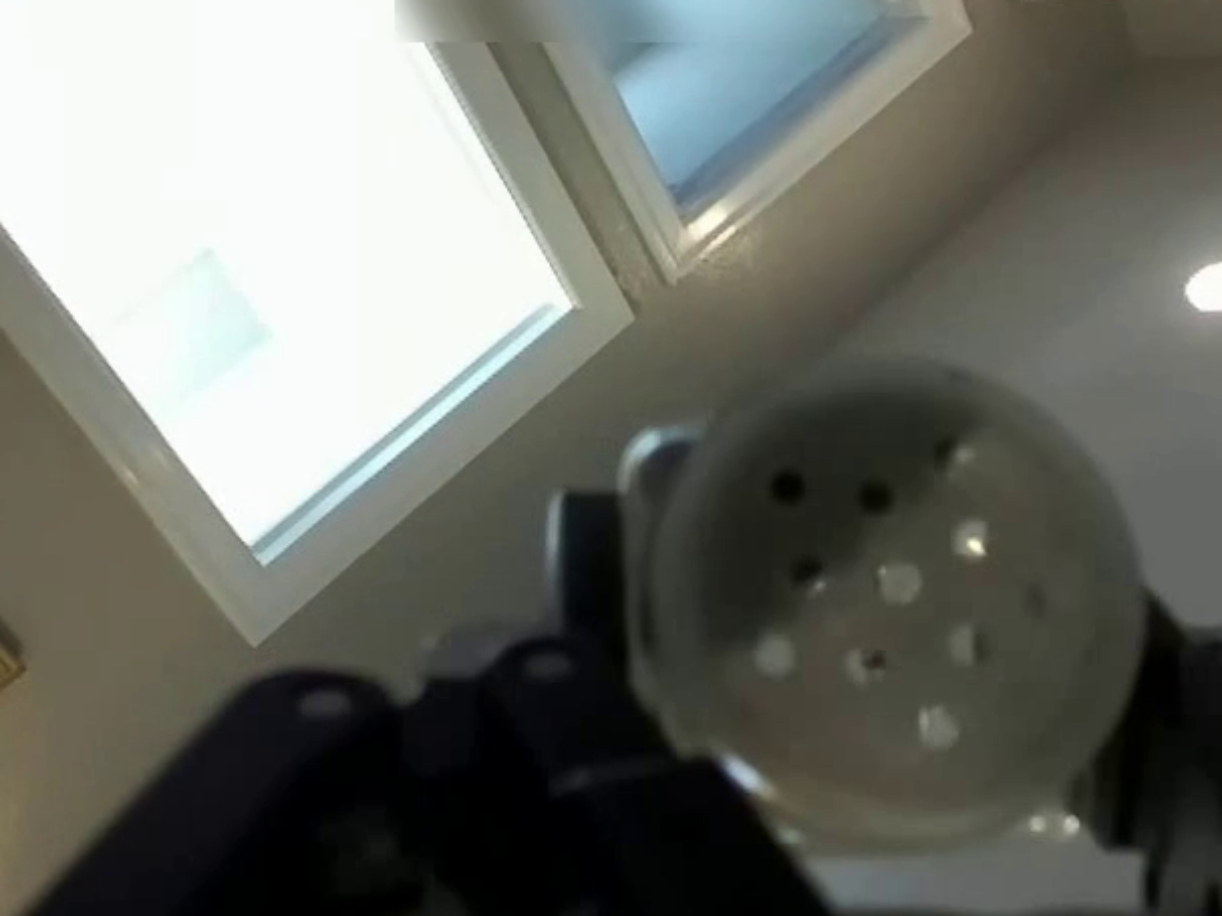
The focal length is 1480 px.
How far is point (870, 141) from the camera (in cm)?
308.7
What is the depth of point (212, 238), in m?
2.750
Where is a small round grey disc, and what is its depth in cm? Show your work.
Position in the image: (892, 602)
Edges: (640, 617), (1143, 592)
Span in the image = √((1143 − 640)² + (617 − 592)²) = 504 px
Real span ≈ 4.6 cm
Distance = focal length × real span / span in the image = 1480 × 4.6 / 504 = 13.5 cm
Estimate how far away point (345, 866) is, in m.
0.115
